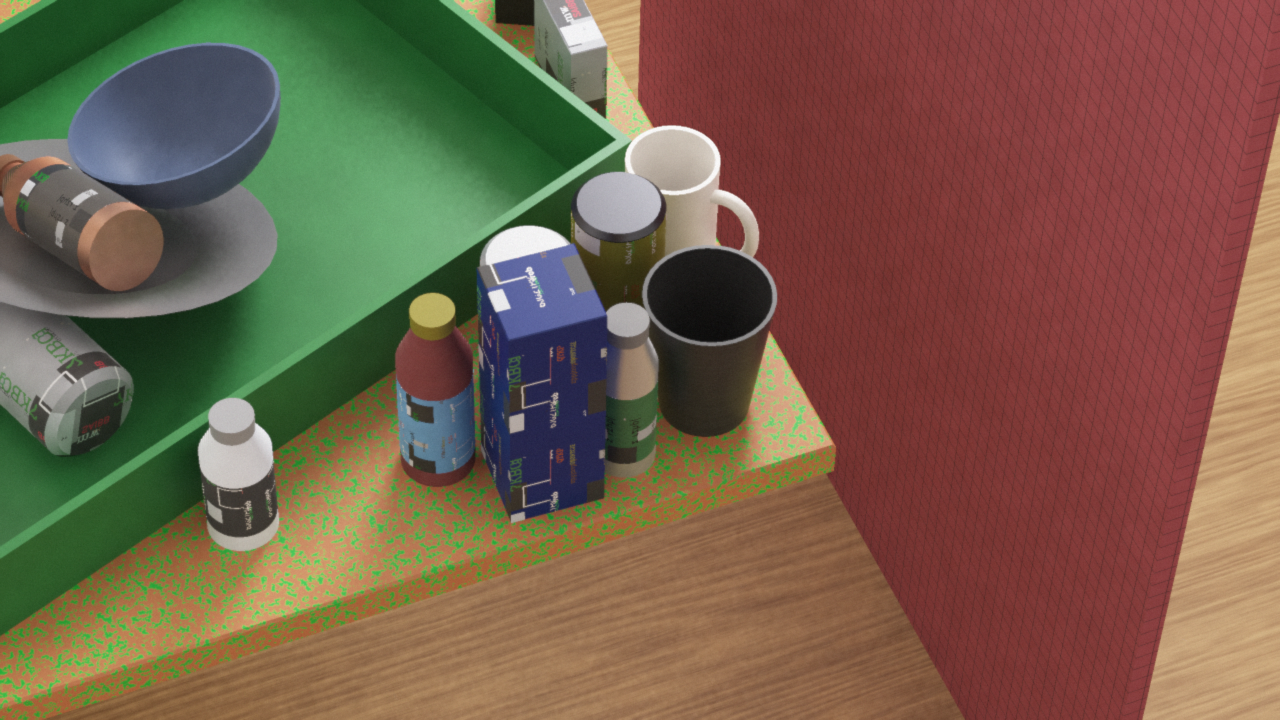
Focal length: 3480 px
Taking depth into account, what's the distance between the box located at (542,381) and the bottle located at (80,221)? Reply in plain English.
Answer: I'd say 0.35 m.
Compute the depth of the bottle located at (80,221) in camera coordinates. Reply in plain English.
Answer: About 2.37 m from the camera.
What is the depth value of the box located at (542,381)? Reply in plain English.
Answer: Maybe 2.27 m.
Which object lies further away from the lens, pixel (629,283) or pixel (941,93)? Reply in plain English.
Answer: Pixel (941,93) is further.
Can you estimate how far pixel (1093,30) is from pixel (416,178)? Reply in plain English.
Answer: ~0.51 m
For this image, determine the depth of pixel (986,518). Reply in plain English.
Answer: It's about 3.02 m away.
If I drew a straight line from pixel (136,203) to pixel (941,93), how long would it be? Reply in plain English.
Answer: I get 0.73 m.
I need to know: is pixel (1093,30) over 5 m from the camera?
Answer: No.
